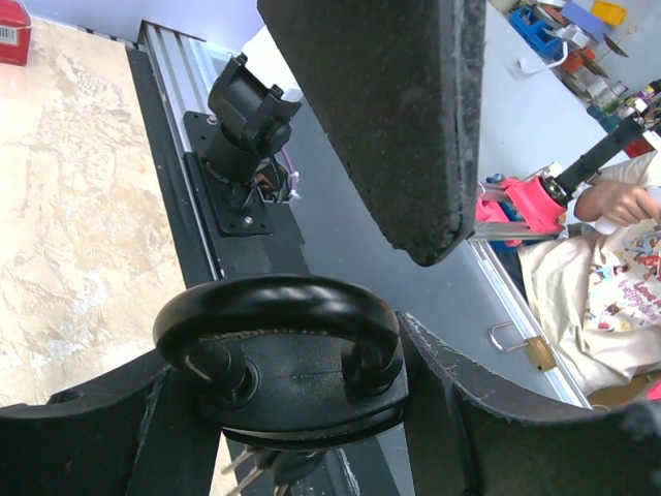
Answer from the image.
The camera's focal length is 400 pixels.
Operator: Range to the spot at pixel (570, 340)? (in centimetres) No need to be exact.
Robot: roughly 103 centimetres
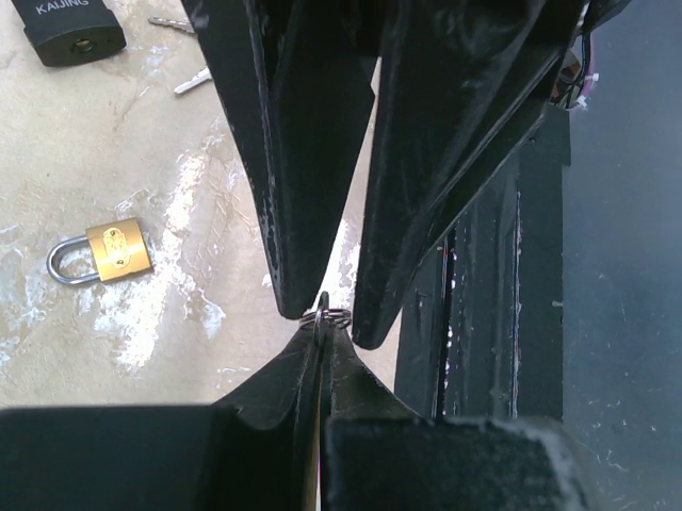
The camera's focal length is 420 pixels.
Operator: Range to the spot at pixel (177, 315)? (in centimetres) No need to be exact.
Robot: roughly 28 centimetres
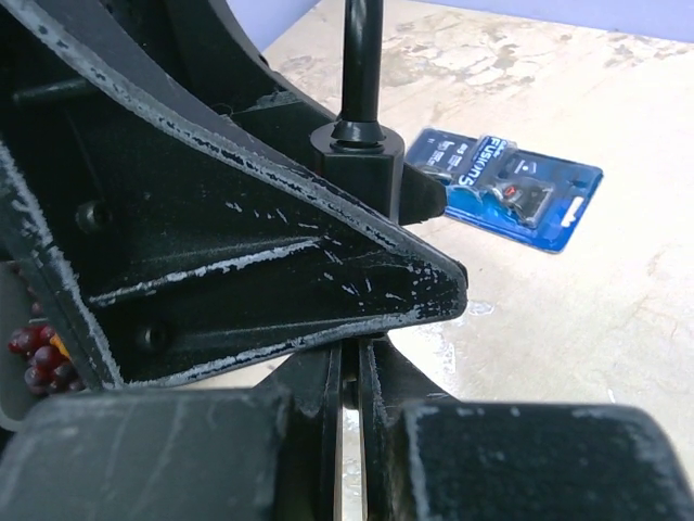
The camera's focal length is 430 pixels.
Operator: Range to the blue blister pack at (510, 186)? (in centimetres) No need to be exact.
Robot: roughly 40 centimetres
